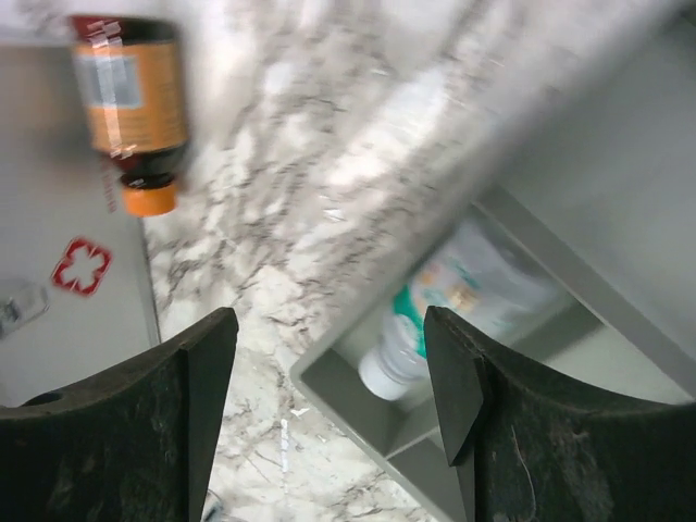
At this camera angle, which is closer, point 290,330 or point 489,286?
point 489,286

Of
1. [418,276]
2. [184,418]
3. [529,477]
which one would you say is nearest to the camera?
[529,477]

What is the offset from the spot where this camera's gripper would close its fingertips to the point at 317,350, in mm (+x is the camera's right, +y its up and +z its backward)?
(-10, -27, -73)

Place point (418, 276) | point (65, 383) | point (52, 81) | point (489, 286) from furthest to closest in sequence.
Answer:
point (65, 383)
point (52, 81)
point (418, 276)
point (489, 286)

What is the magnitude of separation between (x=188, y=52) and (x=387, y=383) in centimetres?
19.6

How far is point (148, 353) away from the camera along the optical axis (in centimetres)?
10.1

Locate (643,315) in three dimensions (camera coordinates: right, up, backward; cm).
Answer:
(12.3, -2.2, -17.8)

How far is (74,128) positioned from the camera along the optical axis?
231 mm

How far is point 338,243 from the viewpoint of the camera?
230 mm

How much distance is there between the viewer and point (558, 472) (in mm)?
60

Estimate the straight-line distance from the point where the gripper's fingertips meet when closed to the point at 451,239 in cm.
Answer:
5.6

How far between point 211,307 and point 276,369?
0.205 feet

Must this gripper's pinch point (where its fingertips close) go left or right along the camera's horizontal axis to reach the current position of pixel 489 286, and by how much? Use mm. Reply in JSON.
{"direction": "right", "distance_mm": 57}

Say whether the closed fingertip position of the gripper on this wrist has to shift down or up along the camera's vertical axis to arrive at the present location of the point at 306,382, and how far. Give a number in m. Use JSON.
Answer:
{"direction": "down", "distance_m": 0.048}

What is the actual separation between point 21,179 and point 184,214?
85mm

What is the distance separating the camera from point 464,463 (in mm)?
104

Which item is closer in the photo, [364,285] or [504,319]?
[504,319]

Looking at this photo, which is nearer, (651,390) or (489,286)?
(489,286)

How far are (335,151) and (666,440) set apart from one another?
18.5cm

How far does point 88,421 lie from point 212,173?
0.668 feet

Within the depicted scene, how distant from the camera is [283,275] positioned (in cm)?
25.7

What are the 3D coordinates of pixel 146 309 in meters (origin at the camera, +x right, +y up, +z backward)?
(-0.152, -0.035, -0.317)

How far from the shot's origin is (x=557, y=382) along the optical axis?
8.1cm

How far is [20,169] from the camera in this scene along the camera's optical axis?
0.692ft

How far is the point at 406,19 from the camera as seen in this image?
0.560 feet

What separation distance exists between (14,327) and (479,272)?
24.3 cm

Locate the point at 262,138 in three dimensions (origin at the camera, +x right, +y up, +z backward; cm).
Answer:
(-4.6, 6.5, -22.3)
